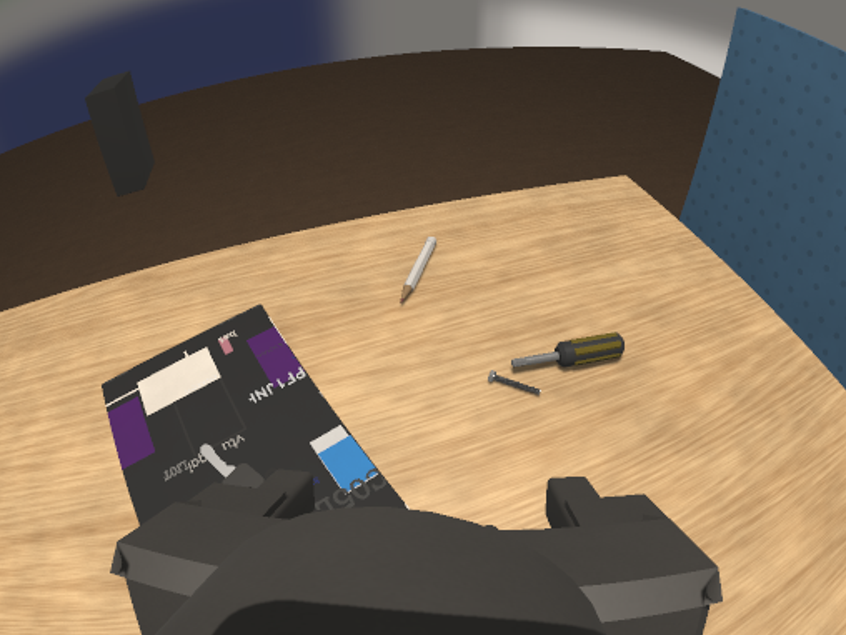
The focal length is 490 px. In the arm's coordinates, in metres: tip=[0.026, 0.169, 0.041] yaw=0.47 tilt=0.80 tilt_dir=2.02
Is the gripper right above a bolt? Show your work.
Bolt: at (512, 382)
Spot straight below the gripper: (434, 581)
Offset right in the picture: about 0.048 m
Offset up in the picture: about 0.136 m
Picture right, in the arm's axes = (cos(yaw), sin(yaw)) = (cos(0.47), sin(0.47)) = (0.892, 0.453)
Picture up, in the arm's axes = (-sin(yaw), cos(yaw)) = (-0.453, 0.892)
Move = offset right * picture right + offset up * picture up = 0.048 * (0.892, 0.453) + 0.136 * (-0.453, 0.892) = (-0.019, 0.143) m
Goal = tip + move = (0.026, 0.169) + (-0.019, 0.143) = (0.007, 0.312) m
Length of the move = sqrt((-0.019)^2 + 0.143^2) = 0.144 m
Lined up (within 0.02 m)? 0.144 >= 0.02, so no
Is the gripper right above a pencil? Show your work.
Pencil: at (418, 267)
Spot straight below the gripper: (434, 581)
Offset right in the picture: about -0.024 m
Offset up in the picture: about 0.253 m
Picture right, in the arm's axes = (cos(yaw), sin(yaw)) = (cos(0.47), sin(0.47)) = (0.892, 0.453)
Picture up, in the arm's axes = (-sin(yaw), cos(yaw)) = (-0.453, 0.892)
Move = offset right * picture right + offset up * picture up = -0.024 * (0.892, 0.453) + 0.253 * (-0.453, 0.892) = (-0.136, 0.215) m
Goal = tip + move = (0.026, 0.169) + (-0.136, 0.215) = (-0.110, 0.384) m
Length of the move = sqrt((-0.136)^2 + 0.215^2) = 0.254 m
Lined up (within 0.02 m)? 0.254 >= 0.02, so no
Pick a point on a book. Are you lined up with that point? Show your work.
Book: at (235, 415)
Spot straight below the gripper: (434, 581)
Offset right in the picture: about -0.136 m
Offset up in the picture: about 0.094 m
Picture right, in the arm's axes = (cos(yaw), sin(yaw)) = (cos(0.47), sin(0.47)) = (0.892, 0.453)
Picture up, in the arm's axes = (-sin(yaw), cos(yaw)) = (-0.453, 0.892)
Move = offset right * picture right + offset up * picture up = -0.136 * (0.892, 0.453) + 0.094 * (-0.453, 0.892) = (-0.164, 0.022) m
Goal = tip + move = (0.026, 0.169) + (-0.164, 0.022) = (-0.138, 0.191) m
Length of the move = sqrt((-0.164)^2 + 0.022^2) = 0.165 m
Lined up (within 0.02 m)? 0.165 >= 0.02, so no
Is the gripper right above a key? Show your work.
Key: at (230, 472)
Spot straight below the gripper: (434, 581)
Offset right in the picture: about -0.126 m
Offset up in the picture: about 0.050 m
Picture right, in the arm's axes = (cos(yaw), sin(yaw)) = (cos(0.47), sin(0.47)) = (0.892, 0.453)
Picture up, in the arm's axes = (-sin(yaw), cos(yaw)) = (-0.453, 0.892)
Move = offset right * picture right + offset up * picture up = -0.126 * (0.892, 0.453) + 0.050 * (-0.453, 0.892) = (-0.135, -0.012) m
Goal = tip + move = (0.026, 0.169) + (-0.135, -0.012) = (-0.109, 0.157) m
Length of the move = sqrt((-0.135)^2 + (-0.012)^2) = 0.136 m
Lined up (within 0.02 m)? 0.136 >= 0.02, so no
